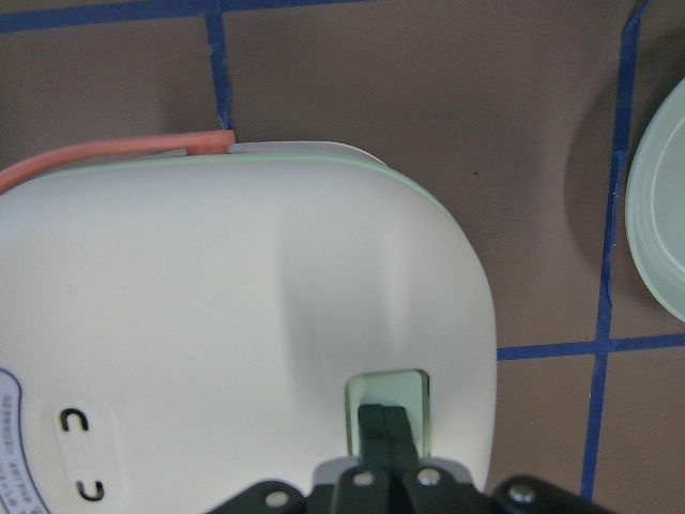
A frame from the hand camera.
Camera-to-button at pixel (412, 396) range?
16.0cm
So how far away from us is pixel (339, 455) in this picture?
16.4cm
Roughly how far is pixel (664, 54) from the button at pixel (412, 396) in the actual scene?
27.2cm
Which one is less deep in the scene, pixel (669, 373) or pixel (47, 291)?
Pixel (47, 291)
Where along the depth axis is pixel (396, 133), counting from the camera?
30.3cm
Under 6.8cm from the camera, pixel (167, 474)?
No
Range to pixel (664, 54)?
29.4cm
